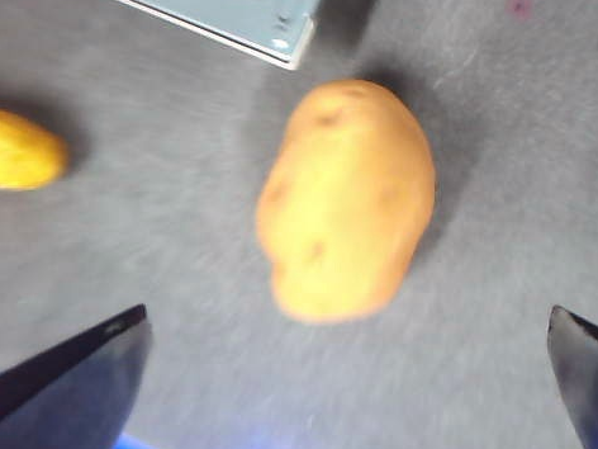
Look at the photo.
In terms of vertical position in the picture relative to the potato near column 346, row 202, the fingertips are further down.
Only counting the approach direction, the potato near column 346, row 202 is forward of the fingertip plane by 7 centimeters.
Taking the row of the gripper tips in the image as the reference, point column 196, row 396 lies below it.
